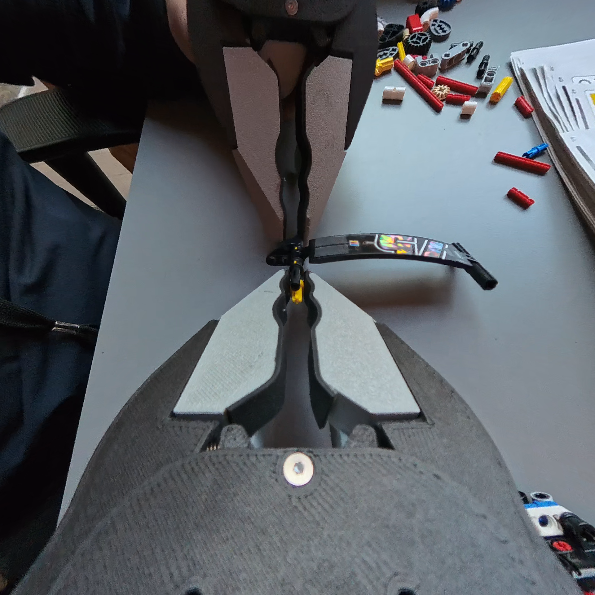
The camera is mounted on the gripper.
**What's the camera depth reading for pixel (144, 27)?
1: 20.4 cm
2: 73.5 cm
3: 10.8 cm
4: 38.8 cm**
1: 20.4 cm

**Tell me the distance from the viewpoint to pixel (157, 86).
1: 47.6 cm
2: 92.4 cm
3: 24.5 cm**
3: 24.5 cm

**How far is pixel (37, 556) from where the picture was taken?
1: 20.7 cm
2: 41.1 cm**
1: 20.7 cm

**Can you tell how far pixel (3, 381) is from the camera?
1: 46.8 cm
2: 28.5 cm
3: 10.6 cm
4: 17.4 cm**
4: 17.4 cm

